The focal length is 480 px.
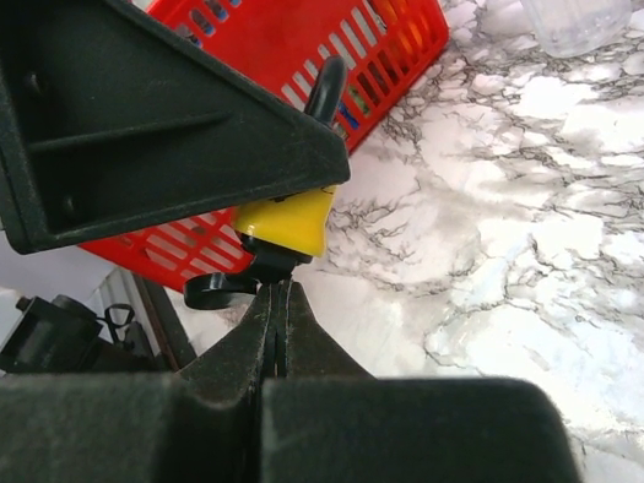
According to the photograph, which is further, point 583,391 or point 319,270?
point 319,270

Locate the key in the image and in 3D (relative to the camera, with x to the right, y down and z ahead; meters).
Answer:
[228,289], at (-0.026, 0.014, 0.136)

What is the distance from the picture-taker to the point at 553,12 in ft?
1.167

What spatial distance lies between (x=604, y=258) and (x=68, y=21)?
0.283 meters

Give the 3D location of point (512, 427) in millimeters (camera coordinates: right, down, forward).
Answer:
(13, 12, 33)

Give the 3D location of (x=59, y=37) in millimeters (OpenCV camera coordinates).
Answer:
(-63, -49, 112)

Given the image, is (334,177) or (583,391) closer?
(334,177)

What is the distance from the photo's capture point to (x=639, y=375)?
235 millimetres

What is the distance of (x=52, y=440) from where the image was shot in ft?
0.102

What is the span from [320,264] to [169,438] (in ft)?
1.305

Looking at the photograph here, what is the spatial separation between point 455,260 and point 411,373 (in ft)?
0.278

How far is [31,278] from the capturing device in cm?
70.1

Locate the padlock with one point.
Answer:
(290,220)

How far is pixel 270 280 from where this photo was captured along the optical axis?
0.141m

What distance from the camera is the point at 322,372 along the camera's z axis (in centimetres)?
8.2

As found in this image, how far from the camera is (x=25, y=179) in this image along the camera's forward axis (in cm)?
10.5

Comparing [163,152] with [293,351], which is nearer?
[293,351]

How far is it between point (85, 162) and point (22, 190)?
0.057ft

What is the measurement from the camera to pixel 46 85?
0.112 metres
